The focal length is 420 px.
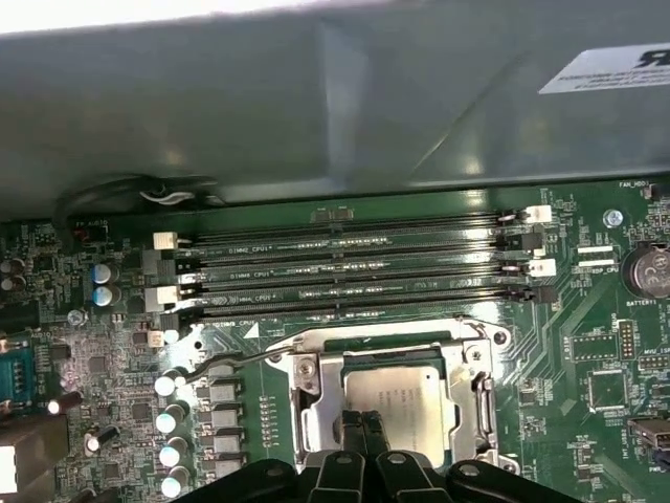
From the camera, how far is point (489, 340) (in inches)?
6.66

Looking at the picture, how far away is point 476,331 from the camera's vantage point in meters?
0.17

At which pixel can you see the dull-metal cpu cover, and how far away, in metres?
(318, 414), 0.166 metres

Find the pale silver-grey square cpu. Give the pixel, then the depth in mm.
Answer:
(409, 403), 165 mm

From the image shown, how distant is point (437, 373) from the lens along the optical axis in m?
0.17

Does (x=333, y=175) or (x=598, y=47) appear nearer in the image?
(x=598, y=47)

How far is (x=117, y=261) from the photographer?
17.2 centimetres

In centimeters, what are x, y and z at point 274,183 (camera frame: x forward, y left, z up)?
(15.7, 2.3, 2.7)

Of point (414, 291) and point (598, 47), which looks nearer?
point (598, 47)

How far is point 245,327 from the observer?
0.565ft

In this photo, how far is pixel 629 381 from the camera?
0.17 m

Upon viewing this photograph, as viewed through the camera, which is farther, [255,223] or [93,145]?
[255,223]

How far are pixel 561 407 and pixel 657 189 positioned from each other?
10.1 centimetres

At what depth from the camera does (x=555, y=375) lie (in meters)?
0.17

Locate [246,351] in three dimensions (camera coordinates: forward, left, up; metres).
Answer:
(0.172, 0.037, -0.040)

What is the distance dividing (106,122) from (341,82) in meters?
0.05

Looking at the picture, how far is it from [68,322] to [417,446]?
153 millimetres

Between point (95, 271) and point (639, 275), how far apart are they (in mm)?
221

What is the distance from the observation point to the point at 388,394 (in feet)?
0.54
